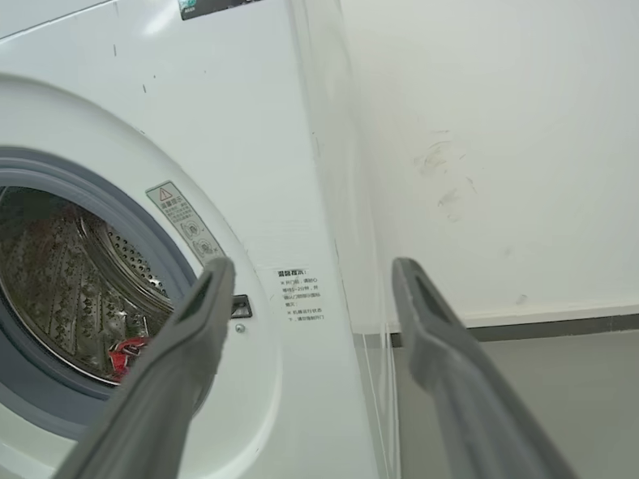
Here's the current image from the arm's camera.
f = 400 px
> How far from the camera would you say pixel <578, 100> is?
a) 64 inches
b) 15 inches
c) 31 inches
c
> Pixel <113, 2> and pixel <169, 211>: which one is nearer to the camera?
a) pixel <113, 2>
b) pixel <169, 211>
a
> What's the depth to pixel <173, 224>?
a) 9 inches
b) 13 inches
b
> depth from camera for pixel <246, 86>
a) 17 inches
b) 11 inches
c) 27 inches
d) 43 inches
b
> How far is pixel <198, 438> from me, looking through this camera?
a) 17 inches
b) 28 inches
a
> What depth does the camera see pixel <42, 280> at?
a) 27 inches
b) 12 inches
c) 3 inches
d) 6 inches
a
